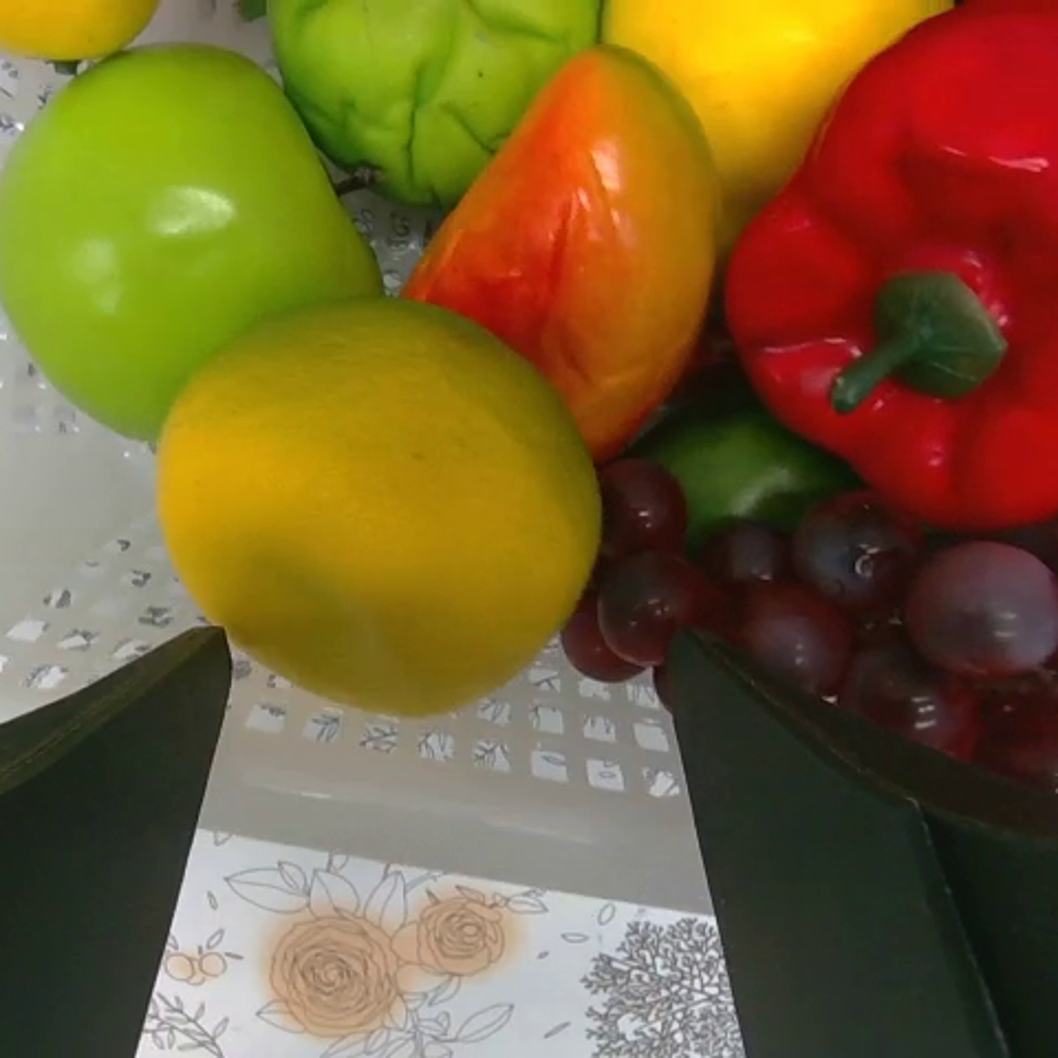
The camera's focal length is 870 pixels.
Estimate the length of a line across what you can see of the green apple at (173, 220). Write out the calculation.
True size: about 6.9 cm
Edges: (11, 325), (308, 135)
Apparent size = sqrt((308 - 11)^2 + (325 - 135)^2) = 353 px
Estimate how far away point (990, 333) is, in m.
0.13
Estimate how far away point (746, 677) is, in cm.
11.6
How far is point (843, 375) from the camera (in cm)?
13.5
